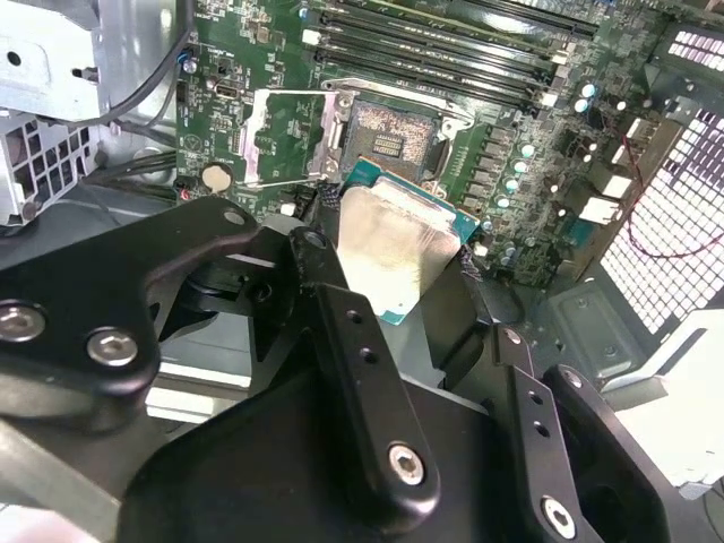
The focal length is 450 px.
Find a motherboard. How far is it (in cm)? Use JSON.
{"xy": [503, 104], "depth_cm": 28.7}
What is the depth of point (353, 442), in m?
0.063
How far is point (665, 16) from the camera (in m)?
0.257
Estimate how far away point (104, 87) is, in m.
0.219
